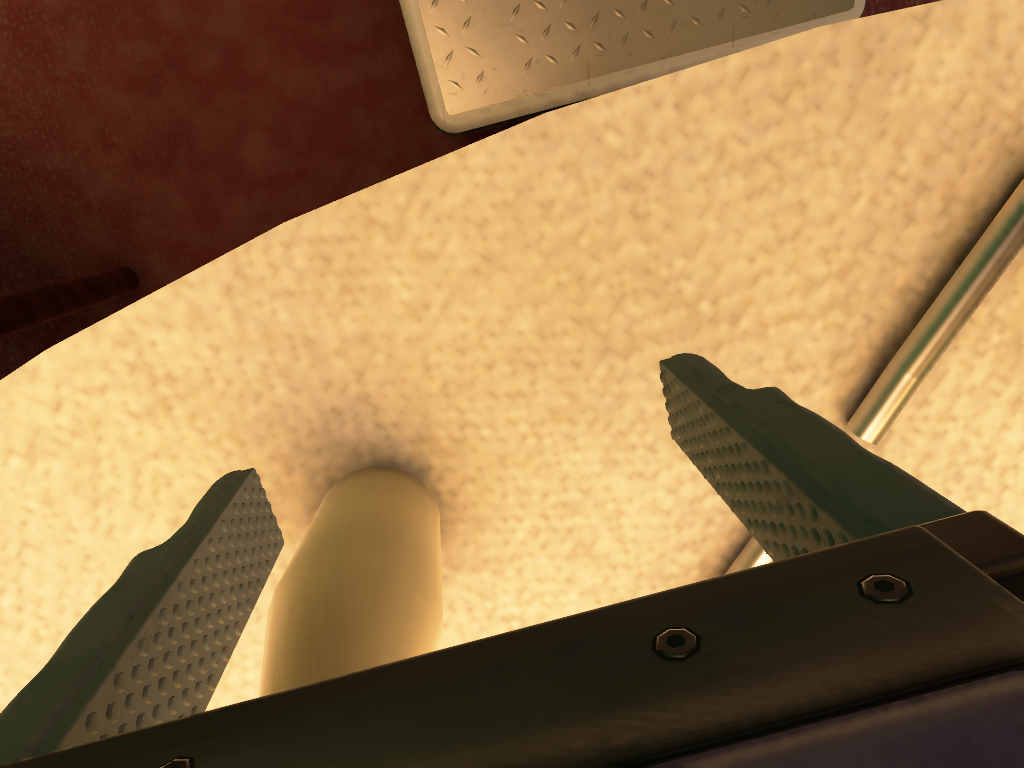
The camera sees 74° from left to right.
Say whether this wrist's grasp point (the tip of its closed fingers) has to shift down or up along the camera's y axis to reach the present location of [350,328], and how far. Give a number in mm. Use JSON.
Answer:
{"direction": "up", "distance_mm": 40}

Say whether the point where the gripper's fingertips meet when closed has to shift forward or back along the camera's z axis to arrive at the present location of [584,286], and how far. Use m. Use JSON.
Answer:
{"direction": "forward", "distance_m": 0.080}

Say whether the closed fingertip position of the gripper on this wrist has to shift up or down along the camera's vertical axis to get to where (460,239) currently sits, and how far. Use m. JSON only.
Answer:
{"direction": "up", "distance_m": 0.073}

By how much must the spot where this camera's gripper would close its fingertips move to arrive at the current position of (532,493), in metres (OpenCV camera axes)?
(0.021, 0.028, 0.103)

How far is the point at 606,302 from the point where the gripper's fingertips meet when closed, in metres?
0.108

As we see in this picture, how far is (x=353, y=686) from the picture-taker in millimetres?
71

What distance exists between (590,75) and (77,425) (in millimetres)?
677

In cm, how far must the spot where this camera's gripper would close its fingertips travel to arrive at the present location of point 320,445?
11.2

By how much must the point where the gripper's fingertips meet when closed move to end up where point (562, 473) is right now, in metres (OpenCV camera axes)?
(0.033, 0.019, 0.102)

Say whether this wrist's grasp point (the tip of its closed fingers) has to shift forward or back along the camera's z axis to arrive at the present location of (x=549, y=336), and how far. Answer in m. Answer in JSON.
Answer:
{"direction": "forward", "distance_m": 0.084}

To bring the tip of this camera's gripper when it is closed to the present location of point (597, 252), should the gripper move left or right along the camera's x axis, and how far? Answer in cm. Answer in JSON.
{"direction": "right", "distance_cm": 4.5}

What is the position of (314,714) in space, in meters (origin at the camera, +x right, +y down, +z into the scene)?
(-0.020, 0.033, 0.069)

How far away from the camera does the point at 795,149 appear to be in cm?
25.5

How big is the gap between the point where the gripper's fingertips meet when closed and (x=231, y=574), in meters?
0.065

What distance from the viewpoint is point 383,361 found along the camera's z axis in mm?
267

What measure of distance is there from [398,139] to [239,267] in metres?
0.750

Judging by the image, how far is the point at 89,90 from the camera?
89.4 centimetres

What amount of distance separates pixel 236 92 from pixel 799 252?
0.870 m

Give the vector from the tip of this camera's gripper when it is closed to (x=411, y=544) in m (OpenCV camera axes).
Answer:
(-0.022, 0.035, 0.043)

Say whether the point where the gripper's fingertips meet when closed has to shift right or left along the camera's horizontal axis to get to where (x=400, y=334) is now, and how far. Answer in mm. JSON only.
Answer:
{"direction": "left", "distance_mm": 31}
